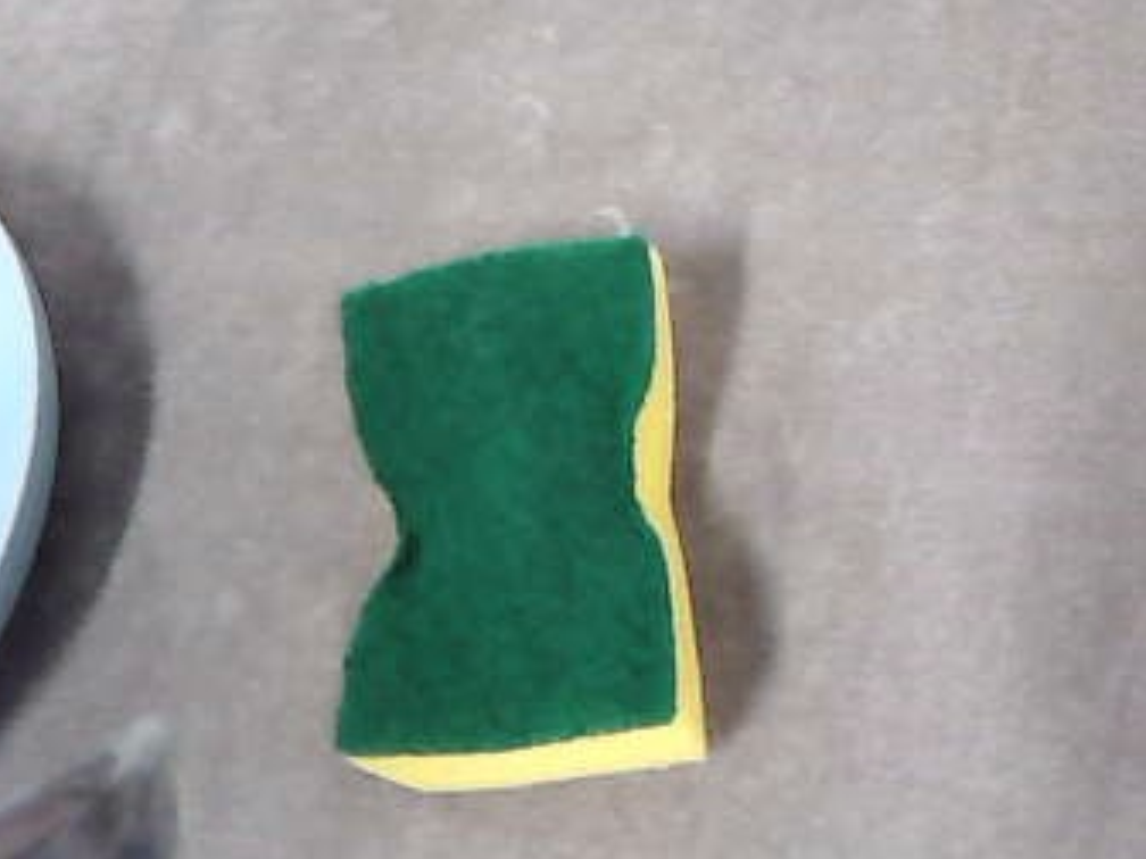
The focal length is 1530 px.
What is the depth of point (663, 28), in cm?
35.6
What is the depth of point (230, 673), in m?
0.332
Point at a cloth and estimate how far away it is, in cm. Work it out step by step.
Position in the image: (516, 516)
Endpoints: (482, 255), (526, 785)
Size in pixels = √((526 - 482)² + (785 - 255)²) = 532 px
Physical size ≈ 10.3 cm
Distance from the camera = focal length × physical size / size in pixels = 1530 × 10.3 / 532 = 29.6 cm
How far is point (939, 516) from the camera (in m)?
0.298
